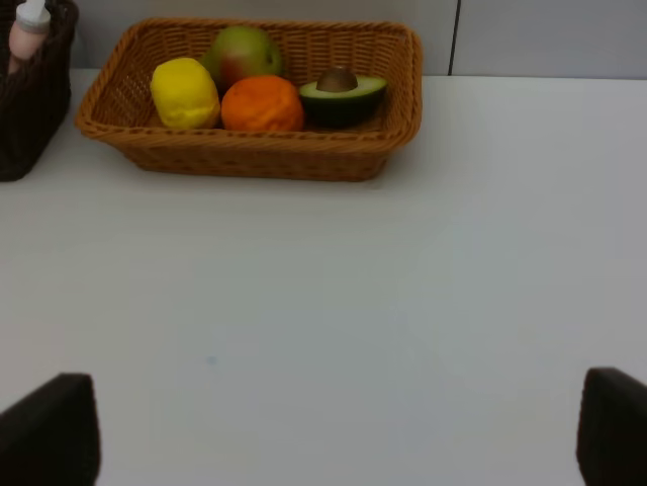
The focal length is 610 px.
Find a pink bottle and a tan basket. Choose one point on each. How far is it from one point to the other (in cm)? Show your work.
Pink bottle: pixel (27, 30), depth: about 55.4 cm
Tan basket: pixel (254, 156), depth: about 53.0 cm
Gap across the image: about 23.6 cm
Depth gap = 55.4 - 53.0 = 2.4 cm
Distance = sqrt(gap across the image^2 + depth gap^2) = sqrt(23.6^2 + 2.4^2) = 23.7 cm
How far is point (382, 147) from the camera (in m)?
0.49
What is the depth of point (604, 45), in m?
0.63
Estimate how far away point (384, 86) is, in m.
0.59
